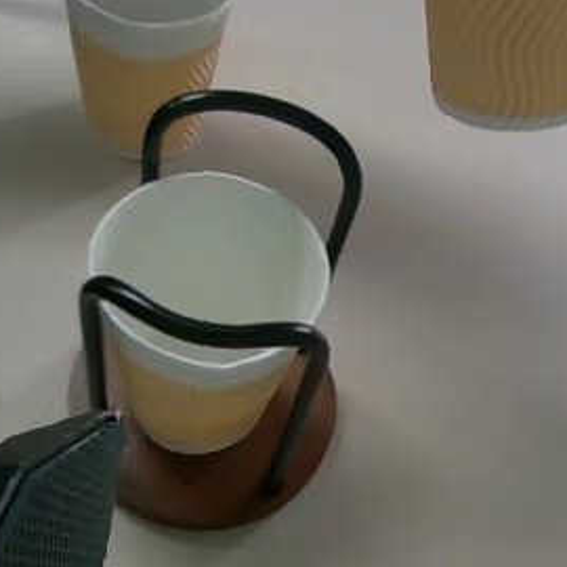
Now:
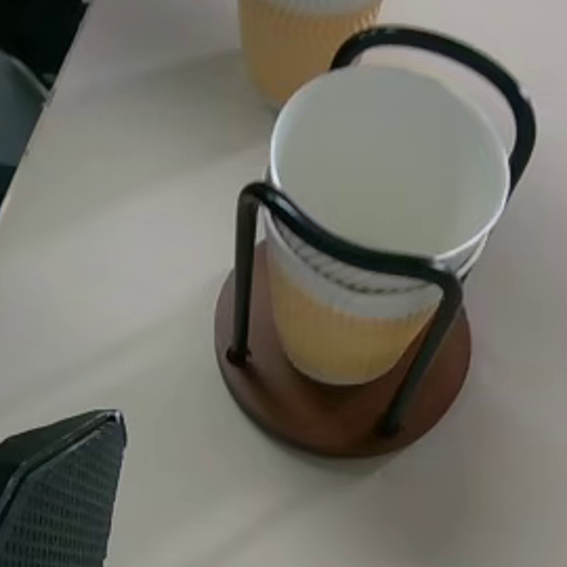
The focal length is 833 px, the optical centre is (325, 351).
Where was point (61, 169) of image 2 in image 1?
out of view
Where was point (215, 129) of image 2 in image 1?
[59, 179]
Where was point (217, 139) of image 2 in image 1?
[61, 189]
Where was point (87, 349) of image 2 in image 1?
out of view
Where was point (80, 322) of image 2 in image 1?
out of view
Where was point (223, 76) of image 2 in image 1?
[67, 126]
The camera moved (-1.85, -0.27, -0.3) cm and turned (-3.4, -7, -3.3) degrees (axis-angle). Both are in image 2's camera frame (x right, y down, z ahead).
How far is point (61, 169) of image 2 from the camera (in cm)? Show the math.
In image 1: out of view, so can't triangulate
Depth ~ 36.9 cm
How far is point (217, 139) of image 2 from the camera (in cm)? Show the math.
In image 1: (61, 189)
Lens distortion: small
With the camera's turn undone = (61, 189) rotated by (3.4, 7, 3.3) degrees = (177, 131)
Shift in x = 177 - 217 = -40 px
Pixels from centre = 177 - 325 = -148 px
Depth = (focal length * move right - pixels from centre * move ahead) / shift = (833 * (-1.85) - (-148) * (-0.3)) / (-40) = (-1541.05 - 44.4) / (-40) = -1585.45 / (-40) = 39.6 cm
